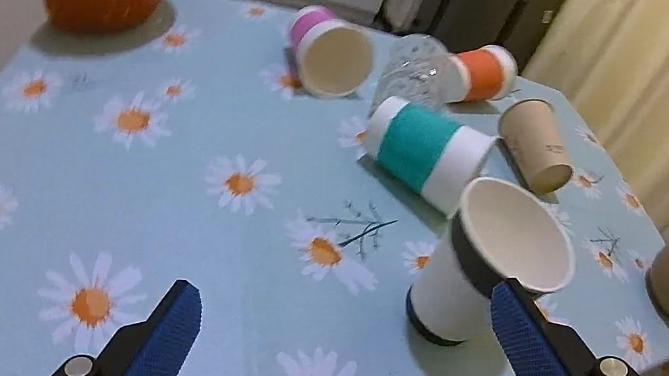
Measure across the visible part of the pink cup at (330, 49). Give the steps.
Real size ~ 7.2 cm
Edges: (295, 59), (369, 39)
Size in the image = sqrt((369 - 295)**2 + (59 - 39)**2) = 77 px
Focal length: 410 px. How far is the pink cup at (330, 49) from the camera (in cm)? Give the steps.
Depth = focal length * real size / size in the image = 410 * 7.2 / 77 = 38.3 cm
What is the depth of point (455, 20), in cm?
121.5
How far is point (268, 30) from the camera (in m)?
0.46
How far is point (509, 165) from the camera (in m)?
0.42
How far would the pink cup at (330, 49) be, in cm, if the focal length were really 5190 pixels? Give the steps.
Depth = focal length * real size / size in the image = 5190 * 7.2 / 77 = 485.3 cm
